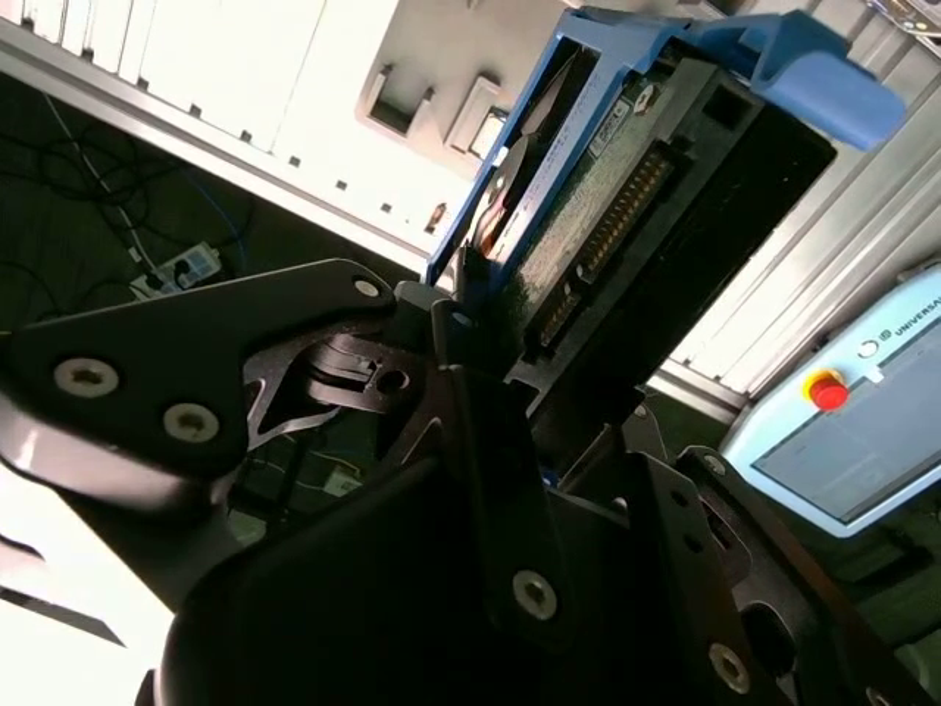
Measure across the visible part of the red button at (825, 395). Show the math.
True size ≈ 3.0 cm
Edge pixels: (816, 405), (840, 380)
Size in pixels = √((840 - 816)² + (405 - 380)²) = 35 px
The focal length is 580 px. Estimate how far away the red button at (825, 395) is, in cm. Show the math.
Distance from the camera = focal length · true size / size in pixels = 580 · 3.0 / 35 = 49.7 cm
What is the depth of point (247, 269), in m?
1.41
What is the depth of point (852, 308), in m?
0.53
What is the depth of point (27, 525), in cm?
7.1
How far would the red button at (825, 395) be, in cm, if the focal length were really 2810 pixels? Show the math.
Distance from the camera = focal length · true size / size in pixels = 2810 · 3.0 / 35 = 240.9 cm
